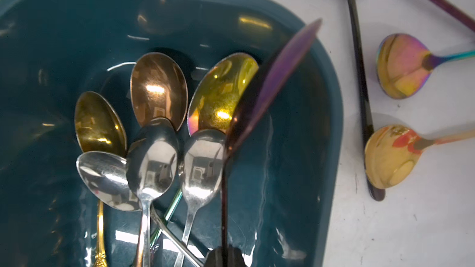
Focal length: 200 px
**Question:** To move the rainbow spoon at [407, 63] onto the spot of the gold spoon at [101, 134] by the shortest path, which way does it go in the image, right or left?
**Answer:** left

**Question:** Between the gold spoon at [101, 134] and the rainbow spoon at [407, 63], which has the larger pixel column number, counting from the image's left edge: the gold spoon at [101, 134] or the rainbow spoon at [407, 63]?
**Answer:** the rainbow spoon

